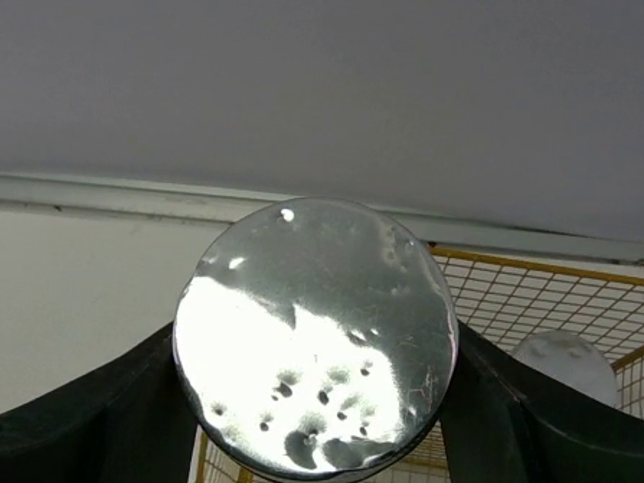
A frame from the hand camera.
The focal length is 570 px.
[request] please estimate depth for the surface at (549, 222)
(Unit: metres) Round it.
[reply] 0.56 metres.
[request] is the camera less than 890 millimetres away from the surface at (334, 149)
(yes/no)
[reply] Yes.
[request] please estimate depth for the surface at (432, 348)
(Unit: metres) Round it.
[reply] 0.11 metres.
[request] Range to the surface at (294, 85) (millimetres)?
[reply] 431 millimetres.
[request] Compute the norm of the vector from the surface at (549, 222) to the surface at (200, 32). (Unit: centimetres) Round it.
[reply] 37 centimetres.
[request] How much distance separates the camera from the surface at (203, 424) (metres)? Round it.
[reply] 0.10 metres.
